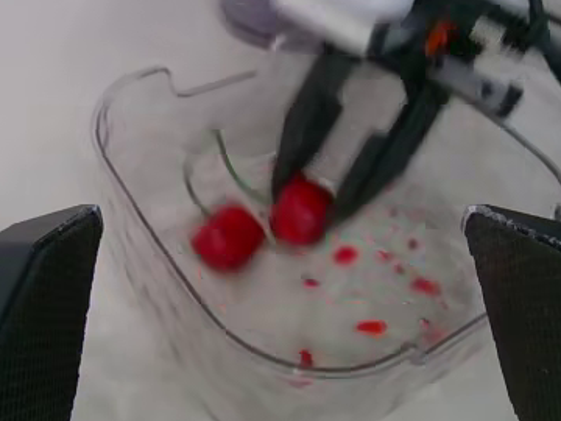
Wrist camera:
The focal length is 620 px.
The image puts pixel [281, 281] at a depth of 26.2 centimetres.
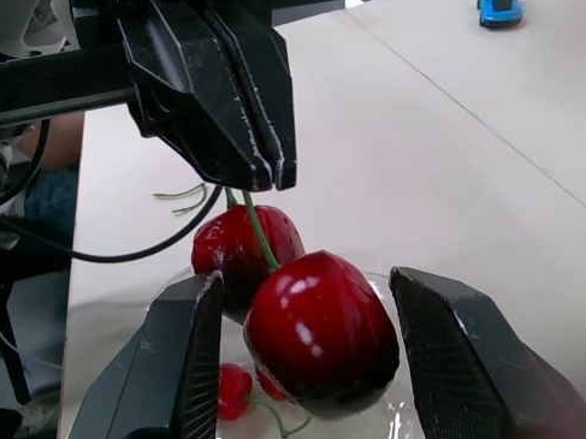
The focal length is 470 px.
The image puts pixel [377, 344] at a depth of 8.4 centimetres.
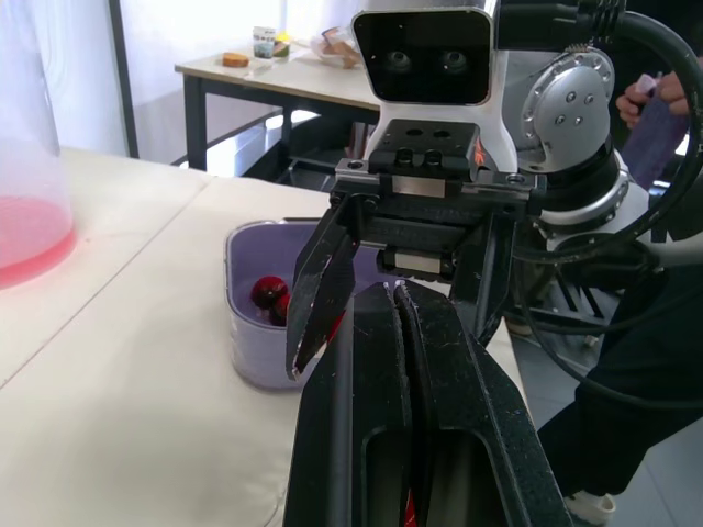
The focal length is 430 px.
The image puts pixel [305, 401] at a depth of 6.5 centimetres.
